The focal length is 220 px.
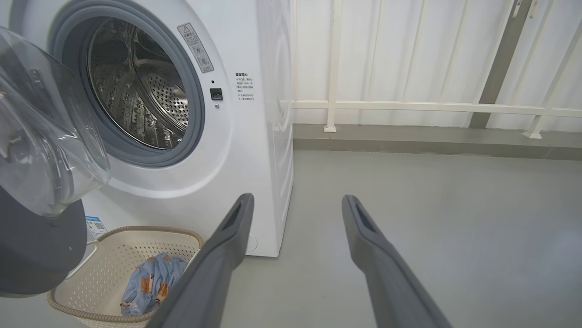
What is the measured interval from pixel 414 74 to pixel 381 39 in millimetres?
239

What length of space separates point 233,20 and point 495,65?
1.257 m

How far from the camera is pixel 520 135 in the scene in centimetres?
110.2

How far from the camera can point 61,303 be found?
419mm

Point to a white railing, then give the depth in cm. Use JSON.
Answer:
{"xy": [409, 107], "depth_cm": 112.8}

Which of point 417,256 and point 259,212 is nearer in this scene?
point 259,212

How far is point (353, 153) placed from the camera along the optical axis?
1.165 m

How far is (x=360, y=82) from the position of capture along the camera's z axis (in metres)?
1.175

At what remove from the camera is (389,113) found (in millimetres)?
1267

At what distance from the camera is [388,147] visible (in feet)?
3.751

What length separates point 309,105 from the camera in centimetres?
117.9

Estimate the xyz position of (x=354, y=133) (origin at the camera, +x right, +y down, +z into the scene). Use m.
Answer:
(0.345, -0.147, 1.216)

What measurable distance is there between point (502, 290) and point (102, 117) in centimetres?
101.0

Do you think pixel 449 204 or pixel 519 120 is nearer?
pixel 449 204

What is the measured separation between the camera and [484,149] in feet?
3.479

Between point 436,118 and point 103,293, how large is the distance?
1.550 m

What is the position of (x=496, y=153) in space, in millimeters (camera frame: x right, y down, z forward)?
(982, -32, 1053)

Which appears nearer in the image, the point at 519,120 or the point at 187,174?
the point at 187,174
